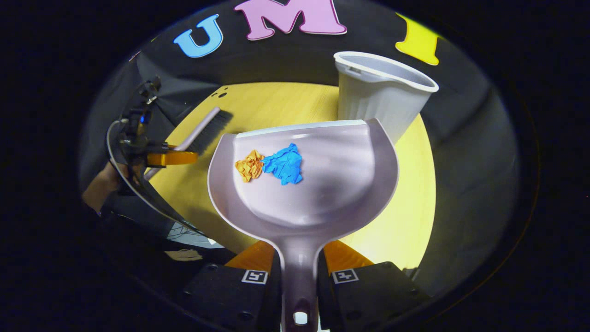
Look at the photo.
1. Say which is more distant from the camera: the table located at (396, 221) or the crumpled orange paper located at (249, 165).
The table
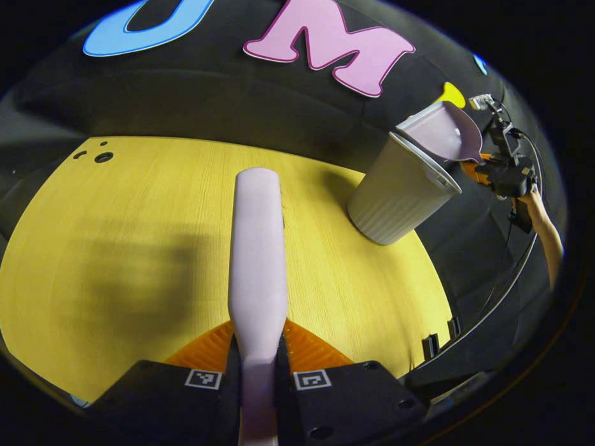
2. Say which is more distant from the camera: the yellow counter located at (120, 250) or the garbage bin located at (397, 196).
The garbage bin
